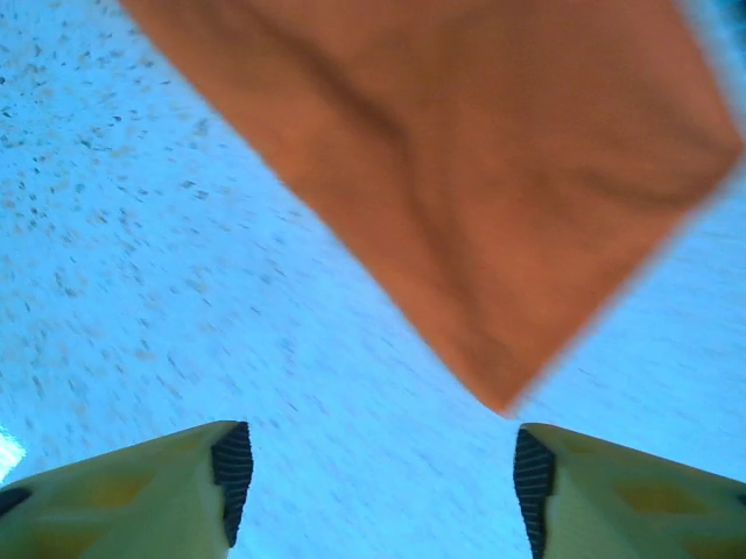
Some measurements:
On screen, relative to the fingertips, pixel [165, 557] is lower.
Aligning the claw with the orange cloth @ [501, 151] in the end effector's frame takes 0.058 meters to the right and 0.028 meters up.
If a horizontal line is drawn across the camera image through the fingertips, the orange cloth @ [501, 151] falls above it.
